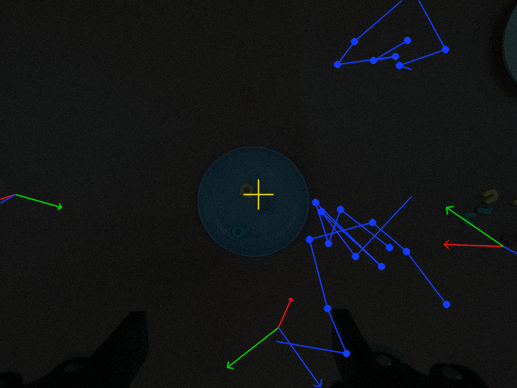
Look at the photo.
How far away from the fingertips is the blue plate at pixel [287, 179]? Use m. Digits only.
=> 0.417
